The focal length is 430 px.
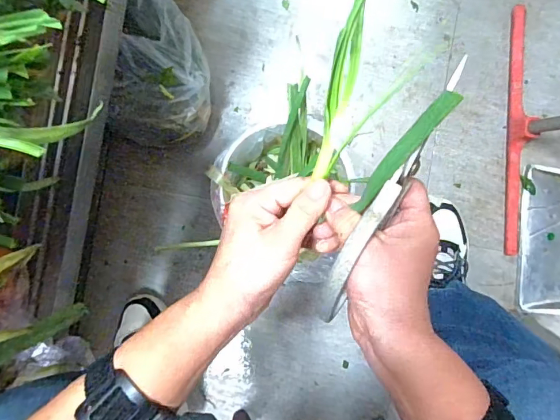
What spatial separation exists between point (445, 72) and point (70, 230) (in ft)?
2.212

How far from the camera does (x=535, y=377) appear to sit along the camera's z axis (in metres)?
0.355

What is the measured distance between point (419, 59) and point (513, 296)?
1.531 feet

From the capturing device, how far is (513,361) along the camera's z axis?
0.389 m

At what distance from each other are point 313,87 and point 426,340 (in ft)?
1.994

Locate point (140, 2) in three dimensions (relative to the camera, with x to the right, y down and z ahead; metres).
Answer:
(-0.218, -0.327, 0.668)

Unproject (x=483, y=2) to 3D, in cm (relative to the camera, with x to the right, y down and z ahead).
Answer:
(37.5, -38.3, 74.0)

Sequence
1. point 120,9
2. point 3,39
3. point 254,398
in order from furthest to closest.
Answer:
point 254,398
point 120,9
point 3,39

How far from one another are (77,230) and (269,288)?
461 millimetres

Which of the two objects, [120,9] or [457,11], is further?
[457,11]

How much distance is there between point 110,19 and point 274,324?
58.2 centimetres

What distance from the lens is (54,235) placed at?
2.116 feet

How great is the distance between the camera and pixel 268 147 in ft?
2.342

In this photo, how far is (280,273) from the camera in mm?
307

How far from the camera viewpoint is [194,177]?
82.4 centimetres

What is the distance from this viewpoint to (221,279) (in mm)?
301

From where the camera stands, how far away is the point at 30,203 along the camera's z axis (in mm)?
635

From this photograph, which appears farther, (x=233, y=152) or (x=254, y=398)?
(x=254, y=398)

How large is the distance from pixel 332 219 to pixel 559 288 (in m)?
0.657

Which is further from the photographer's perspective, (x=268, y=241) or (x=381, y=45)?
(x=381, y=45)

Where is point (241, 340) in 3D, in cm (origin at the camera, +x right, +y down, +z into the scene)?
(-7.0, 24.2, 83.9)

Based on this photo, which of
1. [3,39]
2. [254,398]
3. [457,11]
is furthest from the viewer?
[254,398]

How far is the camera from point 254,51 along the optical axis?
30.90 inches
